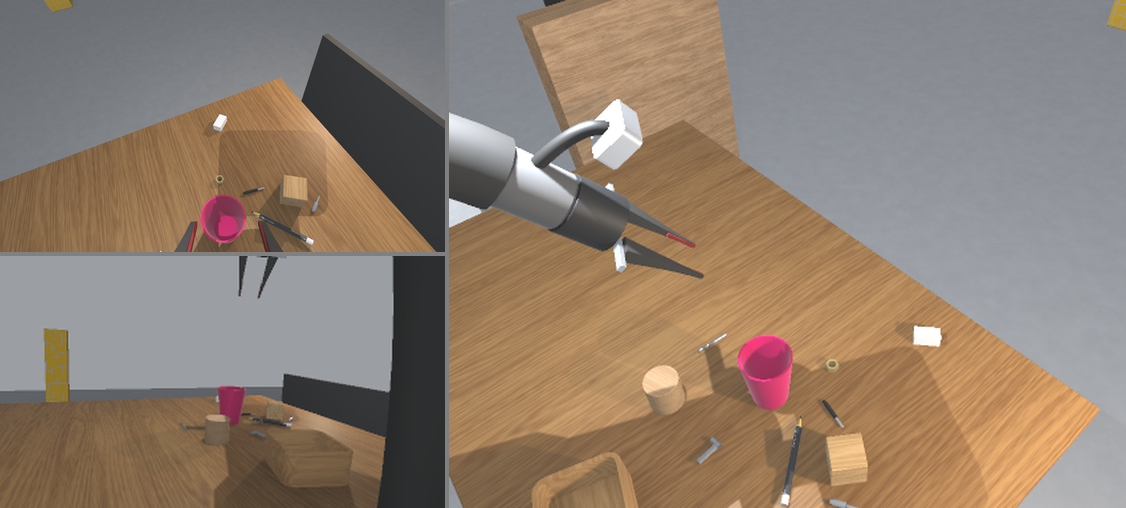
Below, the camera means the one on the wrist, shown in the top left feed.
The along-axis distance from the fingertips to the nut works out to 37.0 cm.
The along-axis distance from the fingertips to the block @ (293, 191) works out to 30.5 cm.
The along-axis distance from the fingertips to the pen works out to 29.2 cm.
The along-axis distance from the fingertips to the plug @ (252, 190) works out to 35.4 cm.
The along-axis distance from the fingertips to the cup works out to 31.8 cm.
The side offset from the fingertips to the nut works out to 1.1 cm left.
The in-plane displacement between the gripper axis and the pen amounts to 12.5 cm right and 17.7 cm down.
